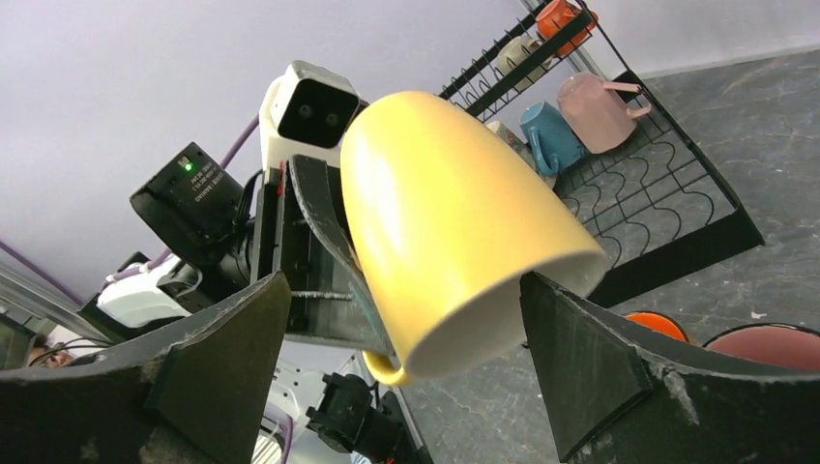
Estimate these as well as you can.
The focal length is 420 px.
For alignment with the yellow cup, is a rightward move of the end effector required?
Yes

